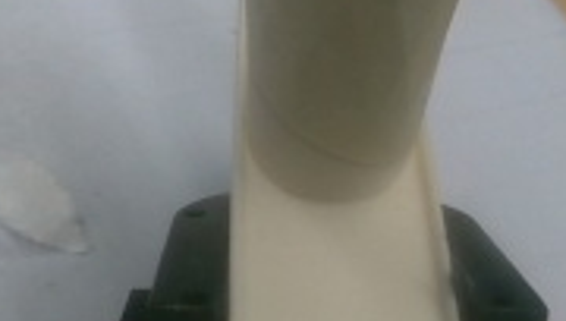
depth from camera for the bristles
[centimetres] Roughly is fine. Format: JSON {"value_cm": null}
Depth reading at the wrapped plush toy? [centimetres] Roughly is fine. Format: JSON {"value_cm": null}
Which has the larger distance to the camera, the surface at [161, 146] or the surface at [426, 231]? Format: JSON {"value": "surface at [161, 146]"}
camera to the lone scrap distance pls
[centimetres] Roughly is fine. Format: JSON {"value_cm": 17}
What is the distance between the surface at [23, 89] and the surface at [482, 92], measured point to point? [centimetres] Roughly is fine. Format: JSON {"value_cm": 17}
